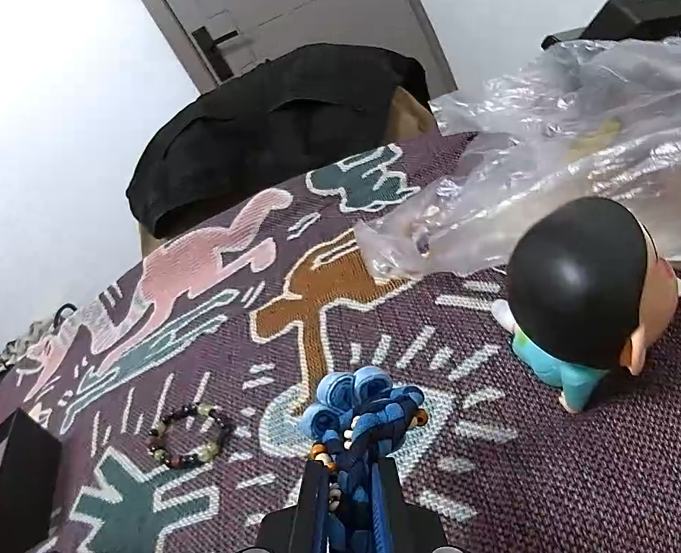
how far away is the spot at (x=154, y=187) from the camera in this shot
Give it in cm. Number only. 67.3
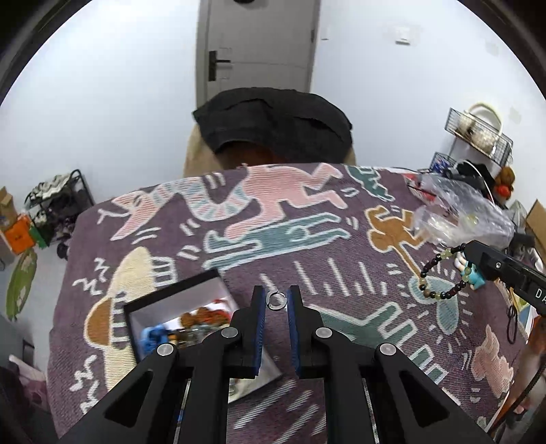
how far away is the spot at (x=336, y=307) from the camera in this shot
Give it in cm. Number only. 23.2
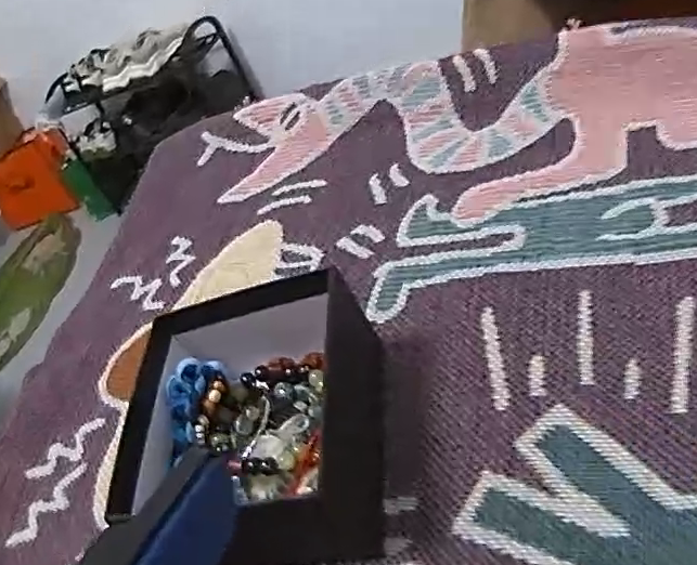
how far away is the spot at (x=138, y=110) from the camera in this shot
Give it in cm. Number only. 192.9
